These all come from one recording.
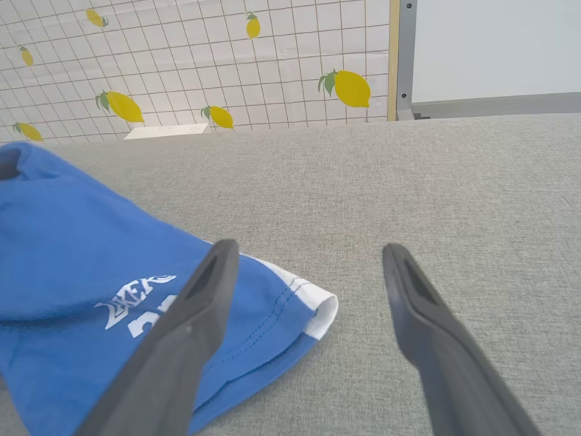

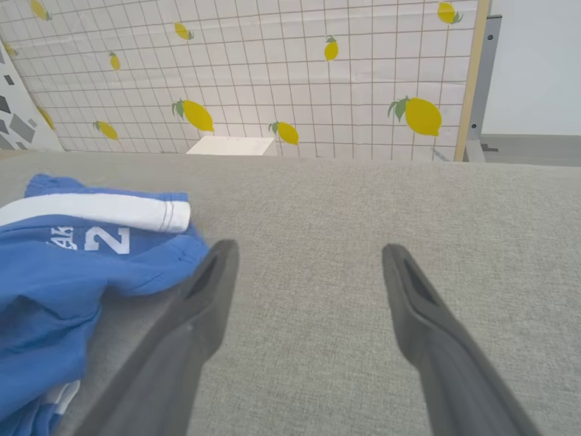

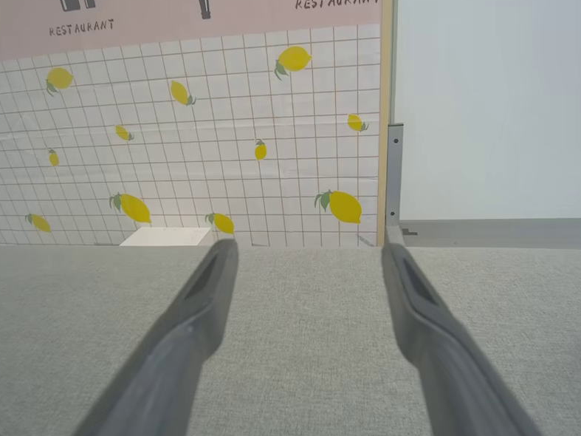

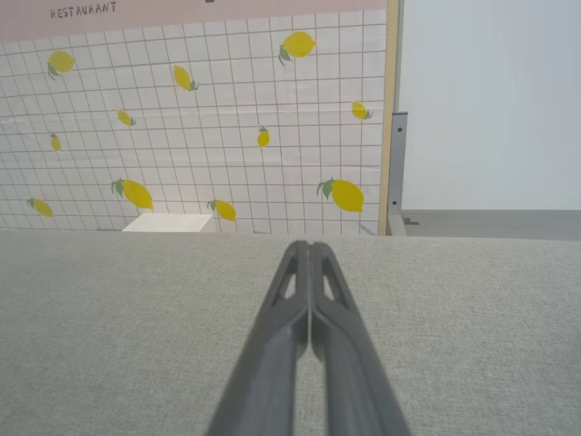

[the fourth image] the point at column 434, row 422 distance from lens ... 21.0 cm
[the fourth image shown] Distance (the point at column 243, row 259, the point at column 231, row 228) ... 63.9 cm
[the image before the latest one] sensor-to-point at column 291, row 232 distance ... 97.8 cm
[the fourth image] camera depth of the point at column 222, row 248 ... 42.8 cm
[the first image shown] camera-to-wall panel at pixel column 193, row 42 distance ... 82.0 cm
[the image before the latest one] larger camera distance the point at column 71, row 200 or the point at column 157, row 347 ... the point at column 71, row 200
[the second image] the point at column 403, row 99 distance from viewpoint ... 80.7 cm
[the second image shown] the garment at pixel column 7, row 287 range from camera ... 19.9 cm
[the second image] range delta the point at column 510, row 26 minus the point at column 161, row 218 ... 52.6 cm
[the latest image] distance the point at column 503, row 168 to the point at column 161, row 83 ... 91.6 cm
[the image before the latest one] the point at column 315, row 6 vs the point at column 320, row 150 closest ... the point at column 315, row 6
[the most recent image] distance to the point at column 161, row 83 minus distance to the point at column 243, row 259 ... 48.1 cm
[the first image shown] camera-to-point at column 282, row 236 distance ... 25.0 cm
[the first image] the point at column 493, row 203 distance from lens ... 24.6 cm
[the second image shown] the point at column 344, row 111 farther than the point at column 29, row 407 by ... 67.7 cm
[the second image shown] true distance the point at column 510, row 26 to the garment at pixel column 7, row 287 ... 100.2 cm
